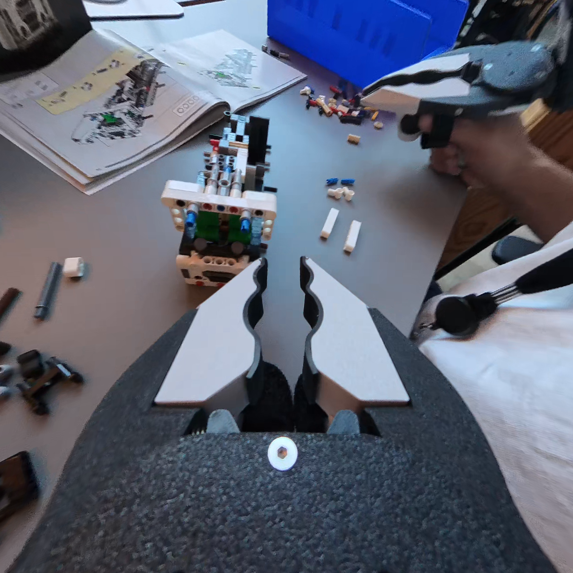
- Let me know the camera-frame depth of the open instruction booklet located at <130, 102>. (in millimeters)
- 262 millimeters
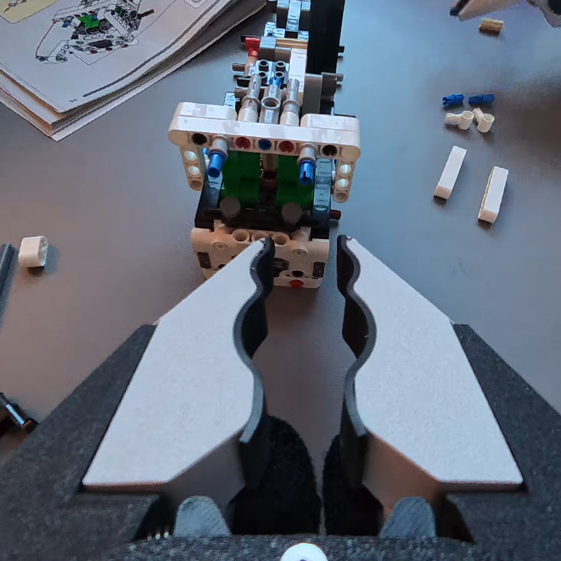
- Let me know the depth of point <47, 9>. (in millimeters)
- 294 millimeters
